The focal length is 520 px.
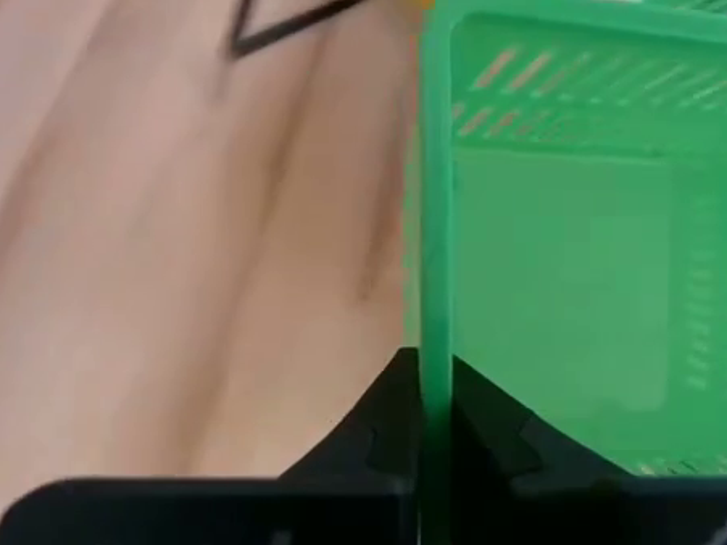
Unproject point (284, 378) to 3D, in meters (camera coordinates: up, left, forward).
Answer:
(-0.065, 0.049, 0.323)

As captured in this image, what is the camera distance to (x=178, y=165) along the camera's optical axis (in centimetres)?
32.7

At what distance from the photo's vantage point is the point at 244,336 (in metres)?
0.319

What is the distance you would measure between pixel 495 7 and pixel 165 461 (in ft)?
0.913

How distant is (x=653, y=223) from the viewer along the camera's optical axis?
19.7 cm

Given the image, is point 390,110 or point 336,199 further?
point 390,110

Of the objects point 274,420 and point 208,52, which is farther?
point 208,52

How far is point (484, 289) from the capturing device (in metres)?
0.182

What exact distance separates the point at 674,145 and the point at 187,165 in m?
0.267

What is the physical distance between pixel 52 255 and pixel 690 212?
0.311 meters

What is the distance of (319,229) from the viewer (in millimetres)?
357

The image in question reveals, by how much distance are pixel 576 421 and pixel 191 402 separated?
208mm

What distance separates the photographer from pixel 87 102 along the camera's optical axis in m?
0.314

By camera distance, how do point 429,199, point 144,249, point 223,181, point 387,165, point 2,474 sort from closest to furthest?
point 429,199 < point 2,474 < point 144,249 < point 223,181 < point 387,165

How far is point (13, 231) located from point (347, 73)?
9.73 inches

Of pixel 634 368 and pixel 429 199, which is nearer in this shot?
pixel 429 199

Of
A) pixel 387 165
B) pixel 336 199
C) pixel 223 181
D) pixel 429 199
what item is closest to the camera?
pixel 429 199

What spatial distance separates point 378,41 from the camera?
1.376ft

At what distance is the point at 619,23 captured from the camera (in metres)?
0.101

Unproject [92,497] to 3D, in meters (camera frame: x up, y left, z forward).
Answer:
(-0.015, 0.018, 0.034)

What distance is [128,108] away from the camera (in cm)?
32.3

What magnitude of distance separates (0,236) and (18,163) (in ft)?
0.140

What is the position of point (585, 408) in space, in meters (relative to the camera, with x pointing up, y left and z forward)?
(-0.052, -0.084, 0.193)
